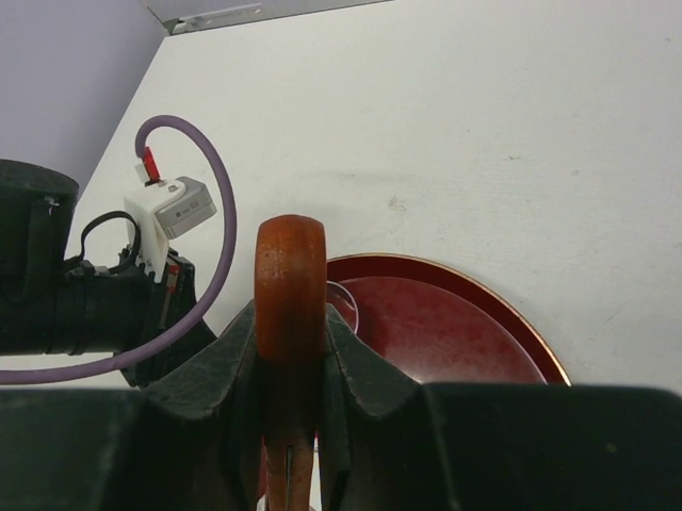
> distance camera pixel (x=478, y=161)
Estimated at 40.5 cm.
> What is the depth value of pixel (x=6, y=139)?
That's 59.3 cm.
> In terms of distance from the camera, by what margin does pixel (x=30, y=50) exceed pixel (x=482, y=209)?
Looks like 21.7 cm.
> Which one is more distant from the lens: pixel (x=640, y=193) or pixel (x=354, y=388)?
That would be pixel (x=640, y=193).
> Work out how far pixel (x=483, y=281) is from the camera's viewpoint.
Roughly 36.1 cm.
